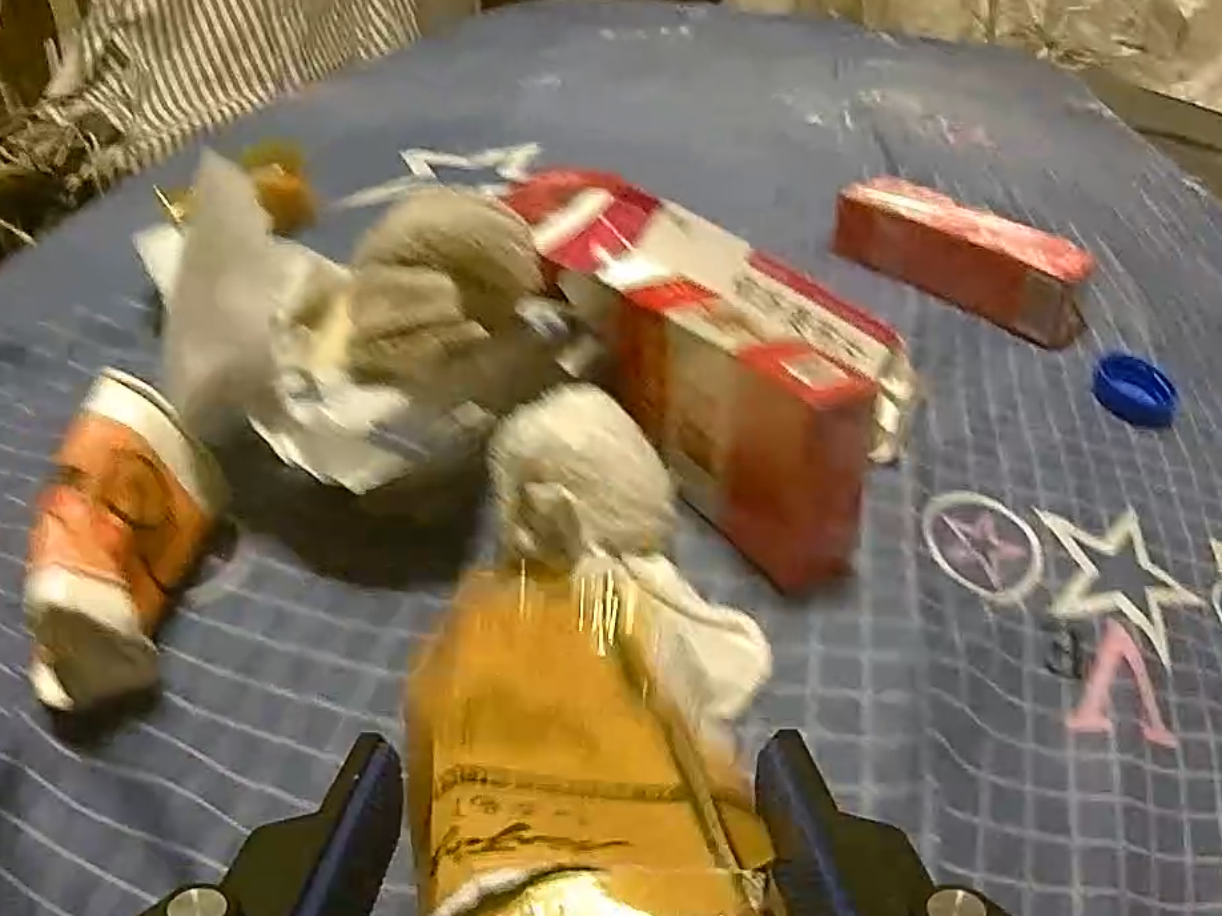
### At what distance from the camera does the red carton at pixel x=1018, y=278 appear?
31 centimetres

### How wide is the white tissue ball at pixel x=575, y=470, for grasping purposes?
4 centimetres

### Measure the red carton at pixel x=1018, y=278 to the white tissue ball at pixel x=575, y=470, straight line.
25 centimetres

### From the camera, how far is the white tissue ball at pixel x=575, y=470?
20 centimetres

